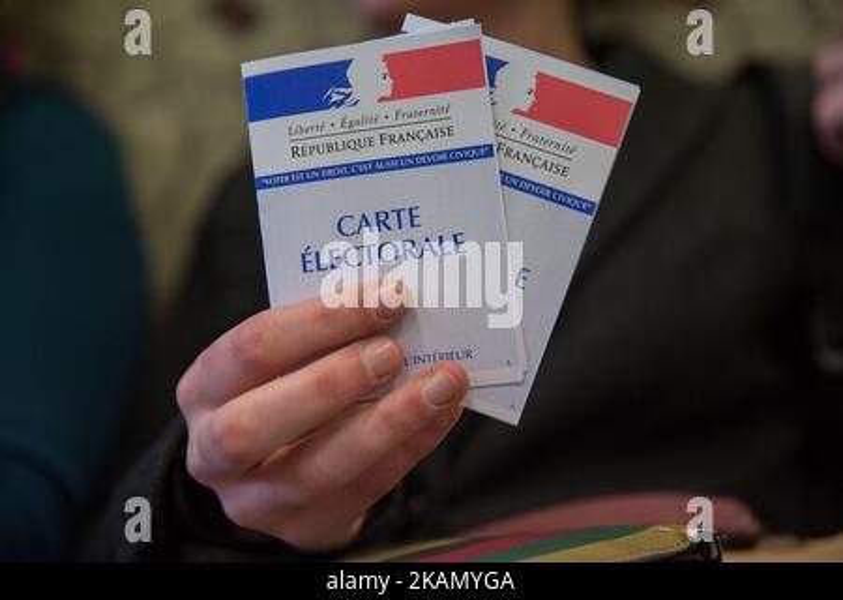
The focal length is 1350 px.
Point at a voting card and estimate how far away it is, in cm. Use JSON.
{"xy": [546, 180], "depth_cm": 39.5}
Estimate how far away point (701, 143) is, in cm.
58.9
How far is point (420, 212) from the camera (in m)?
0.40
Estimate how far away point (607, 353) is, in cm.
52.1
